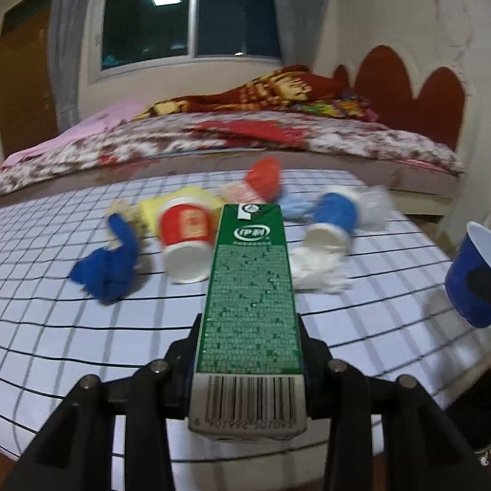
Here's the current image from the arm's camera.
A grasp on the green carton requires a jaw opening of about 37 millimeters.
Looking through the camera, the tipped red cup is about 223 millimeters away.
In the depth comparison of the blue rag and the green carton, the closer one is the green carton.
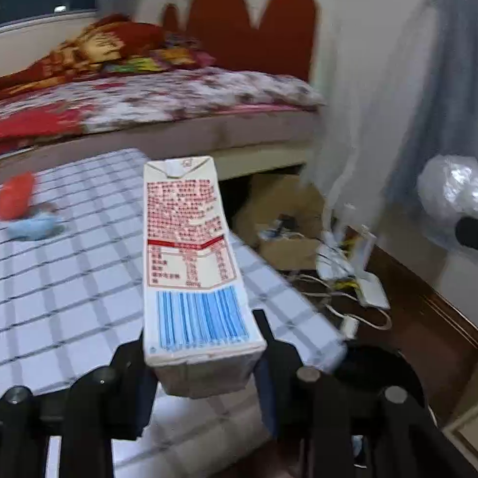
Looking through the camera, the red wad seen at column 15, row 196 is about 310 millimeters away.
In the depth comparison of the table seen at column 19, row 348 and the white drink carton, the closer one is the white drink carton.
